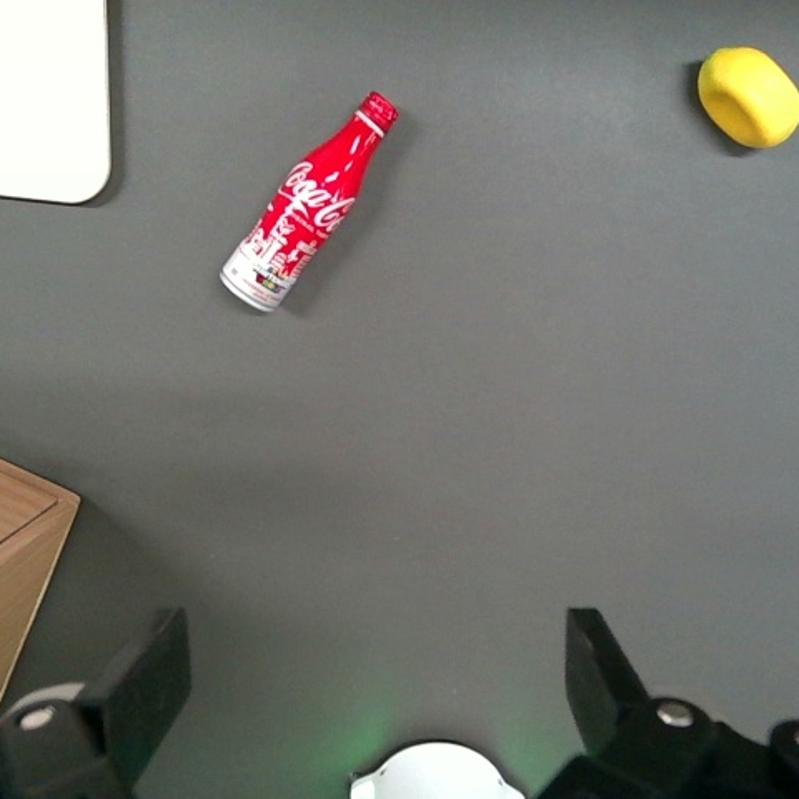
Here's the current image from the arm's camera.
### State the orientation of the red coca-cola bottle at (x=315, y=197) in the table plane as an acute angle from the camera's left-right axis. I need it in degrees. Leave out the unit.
51

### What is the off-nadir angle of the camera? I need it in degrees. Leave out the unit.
16

